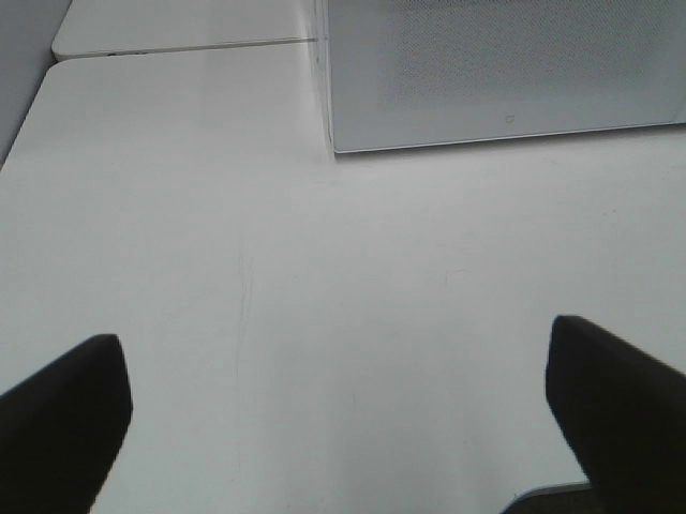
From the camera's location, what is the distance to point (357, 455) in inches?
14.13

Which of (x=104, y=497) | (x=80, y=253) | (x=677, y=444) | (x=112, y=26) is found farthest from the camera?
(x=112, y=26)

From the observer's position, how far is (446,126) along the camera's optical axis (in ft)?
1.732

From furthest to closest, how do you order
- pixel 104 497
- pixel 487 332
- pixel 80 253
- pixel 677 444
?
pixel 80 253
pixel 487 332
pixel 104 497
pixel 677 444

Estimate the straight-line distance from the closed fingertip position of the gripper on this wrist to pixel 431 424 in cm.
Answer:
27.7

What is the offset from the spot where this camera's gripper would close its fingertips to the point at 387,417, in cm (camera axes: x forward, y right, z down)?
(25.4, 3.3, 9.8)

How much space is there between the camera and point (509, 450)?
1.171 ft

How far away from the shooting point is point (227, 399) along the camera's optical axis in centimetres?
38.9

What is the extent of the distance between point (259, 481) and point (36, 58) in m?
0.624

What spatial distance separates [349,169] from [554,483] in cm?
33.2

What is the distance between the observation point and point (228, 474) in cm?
35.5

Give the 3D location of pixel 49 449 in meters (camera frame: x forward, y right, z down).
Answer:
(0.091, -0.050, 0.037)

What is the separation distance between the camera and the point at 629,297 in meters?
0.430

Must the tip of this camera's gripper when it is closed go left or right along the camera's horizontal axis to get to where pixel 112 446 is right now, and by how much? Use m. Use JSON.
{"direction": "left", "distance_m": 0.048}

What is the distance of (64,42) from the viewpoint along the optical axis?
0.751 meters

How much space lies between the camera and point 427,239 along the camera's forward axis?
1.578 feet

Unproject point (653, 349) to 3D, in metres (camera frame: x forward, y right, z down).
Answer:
(0.399, 0.233, 0.087)

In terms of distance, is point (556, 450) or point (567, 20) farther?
point (567, 20)

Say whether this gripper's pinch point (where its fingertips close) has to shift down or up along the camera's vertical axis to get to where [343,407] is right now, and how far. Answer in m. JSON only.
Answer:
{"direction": "down", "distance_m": 0.093}

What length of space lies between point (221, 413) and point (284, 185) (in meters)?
0.238

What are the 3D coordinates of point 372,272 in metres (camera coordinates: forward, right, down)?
(0.460, 0.027, 0.034)

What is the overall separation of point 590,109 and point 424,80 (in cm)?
17.6

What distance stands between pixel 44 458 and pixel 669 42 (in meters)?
0.560

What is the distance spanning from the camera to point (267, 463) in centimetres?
35.8

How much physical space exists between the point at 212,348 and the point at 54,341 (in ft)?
0.427

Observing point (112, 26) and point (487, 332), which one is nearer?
point (487, 332)
